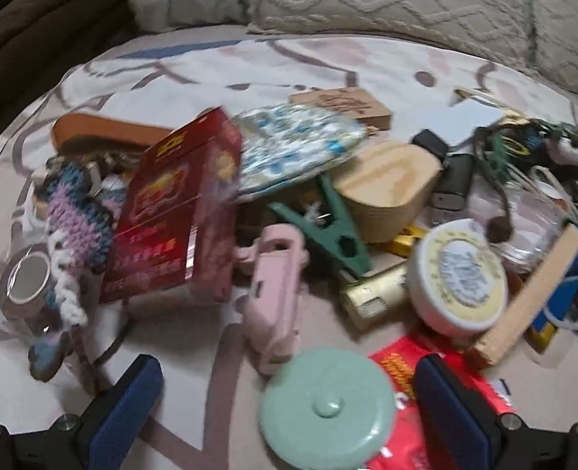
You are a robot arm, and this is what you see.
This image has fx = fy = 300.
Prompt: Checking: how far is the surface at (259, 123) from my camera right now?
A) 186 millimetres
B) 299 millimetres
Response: A

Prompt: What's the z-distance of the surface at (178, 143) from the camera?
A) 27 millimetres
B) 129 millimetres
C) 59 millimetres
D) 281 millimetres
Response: B

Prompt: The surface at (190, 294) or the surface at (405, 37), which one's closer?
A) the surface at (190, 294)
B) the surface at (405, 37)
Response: A

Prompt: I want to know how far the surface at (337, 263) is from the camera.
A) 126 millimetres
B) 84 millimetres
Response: A

